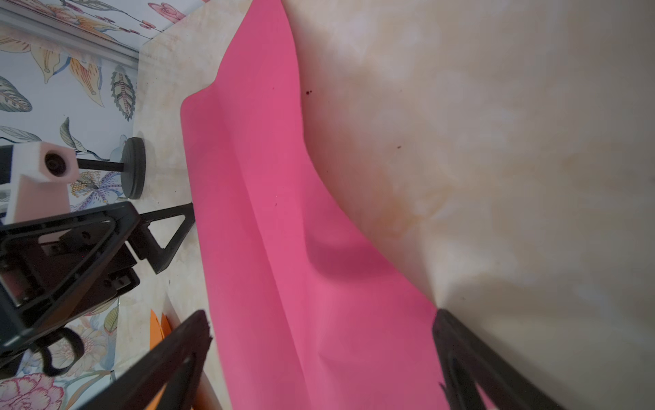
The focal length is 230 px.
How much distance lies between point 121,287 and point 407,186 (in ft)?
0.886

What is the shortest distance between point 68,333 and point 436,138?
0.969 feet

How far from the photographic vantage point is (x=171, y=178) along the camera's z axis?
32.2 centimetres

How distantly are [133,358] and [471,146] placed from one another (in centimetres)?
62.8

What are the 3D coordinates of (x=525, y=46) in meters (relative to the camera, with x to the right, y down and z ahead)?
(0.073, -0.050, 0.082)

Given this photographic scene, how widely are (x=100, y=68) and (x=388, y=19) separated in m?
0.631

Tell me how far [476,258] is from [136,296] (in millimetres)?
561

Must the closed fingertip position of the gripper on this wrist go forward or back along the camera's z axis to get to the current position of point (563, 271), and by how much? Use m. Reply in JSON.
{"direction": "back", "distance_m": 0.021}

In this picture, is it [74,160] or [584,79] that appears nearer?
[584,79]

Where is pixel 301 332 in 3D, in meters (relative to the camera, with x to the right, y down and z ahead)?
(-0.012, 0.079, 0.144)

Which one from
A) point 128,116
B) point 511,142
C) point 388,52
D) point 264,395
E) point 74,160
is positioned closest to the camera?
point 511,142

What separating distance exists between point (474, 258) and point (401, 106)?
0.228 feet

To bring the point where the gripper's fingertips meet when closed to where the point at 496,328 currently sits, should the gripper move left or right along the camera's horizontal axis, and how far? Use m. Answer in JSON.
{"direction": "right", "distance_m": 0.065}

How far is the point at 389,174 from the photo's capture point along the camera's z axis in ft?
0.369

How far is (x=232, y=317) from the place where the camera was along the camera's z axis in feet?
0.618

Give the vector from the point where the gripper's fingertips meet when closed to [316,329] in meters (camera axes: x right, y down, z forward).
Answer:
(-0.003, 0.022, 0.040)

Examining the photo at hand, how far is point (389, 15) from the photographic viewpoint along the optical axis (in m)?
0.115

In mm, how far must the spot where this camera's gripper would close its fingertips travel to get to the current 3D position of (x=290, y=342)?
71

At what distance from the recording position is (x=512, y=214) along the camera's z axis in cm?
8.3

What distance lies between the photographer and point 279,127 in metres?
0.160

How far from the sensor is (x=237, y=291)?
18.7cm

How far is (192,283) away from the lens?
26.5cm

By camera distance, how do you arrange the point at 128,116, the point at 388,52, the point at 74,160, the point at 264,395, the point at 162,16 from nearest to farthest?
the point at 388,52
the point at 264,395
the point at 74,160
the point at 162,16
the point at 128,116

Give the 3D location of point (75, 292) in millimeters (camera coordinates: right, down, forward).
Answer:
(-151, 55, 141)

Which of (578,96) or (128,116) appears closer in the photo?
(578,96)

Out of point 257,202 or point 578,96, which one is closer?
point 578,96

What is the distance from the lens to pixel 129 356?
18.37 inches
